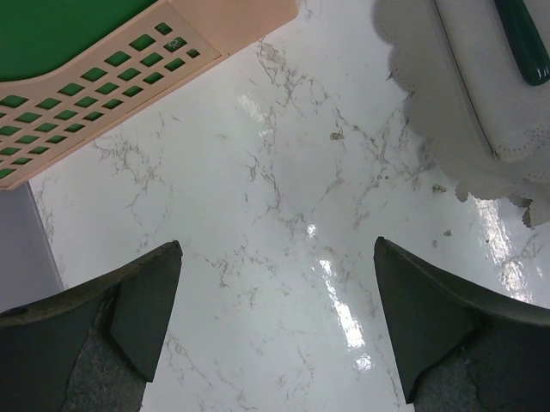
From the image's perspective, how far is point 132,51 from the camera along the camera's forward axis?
0.723 feet

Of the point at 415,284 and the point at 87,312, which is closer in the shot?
the point at 87,312

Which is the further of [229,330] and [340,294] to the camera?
[229,330]

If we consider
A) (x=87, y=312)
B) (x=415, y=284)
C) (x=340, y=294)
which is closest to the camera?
(x=87, y=312)

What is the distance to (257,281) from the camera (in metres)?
0.28

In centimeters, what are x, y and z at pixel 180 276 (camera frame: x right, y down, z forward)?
(-8.7, 6.1, 29.6)

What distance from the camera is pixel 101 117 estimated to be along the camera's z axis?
0.916 feet

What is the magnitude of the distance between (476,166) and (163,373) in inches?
12.23

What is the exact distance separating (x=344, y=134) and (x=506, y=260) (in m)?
0.15

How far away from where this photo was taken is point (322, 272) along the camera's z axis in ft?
0.89

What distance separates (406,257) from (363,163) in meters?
0.15

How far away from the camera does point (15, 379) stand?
5.9cm

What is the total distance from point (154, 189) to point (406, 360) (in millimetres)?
249

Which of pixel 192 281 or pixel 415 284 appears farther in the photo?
pixel 192 281

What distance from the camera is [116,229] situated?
307 mm

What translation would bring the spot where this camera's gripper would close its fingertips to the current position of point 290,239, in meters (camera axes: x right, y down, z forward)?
(0.011, 0.008, 0.124)

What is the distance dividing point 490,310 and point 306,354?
0.23 meters

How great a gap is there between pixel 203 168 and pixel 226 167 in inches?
0.82

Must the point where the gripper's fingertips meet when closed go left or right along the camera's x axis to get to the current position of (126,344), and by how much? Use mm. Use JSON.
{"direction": "left", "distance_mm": 43}

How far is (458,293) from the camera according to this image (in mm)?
86

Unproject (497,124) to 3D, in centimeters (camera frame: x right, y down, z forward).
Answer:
(14.5, -5.5, 22.2)

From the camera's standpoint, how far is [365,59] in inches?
9.96

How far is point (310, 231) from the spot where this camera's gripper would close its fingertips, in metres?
0.12

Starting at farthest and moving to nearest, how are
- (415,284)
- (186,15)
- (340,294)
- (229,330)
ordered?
1. (229,330)
2. (340,294)
3. (186,15)
4. (415,284)

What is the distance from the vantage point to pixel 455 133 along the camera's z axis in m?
0.24

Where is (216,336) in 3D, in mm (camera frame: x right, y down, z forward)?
(-55, 112, 293)

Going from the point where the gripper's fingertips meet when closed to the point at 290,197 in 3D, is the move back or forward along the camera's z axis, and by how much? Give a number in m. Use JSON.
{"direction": "forward", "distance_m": 0.122}
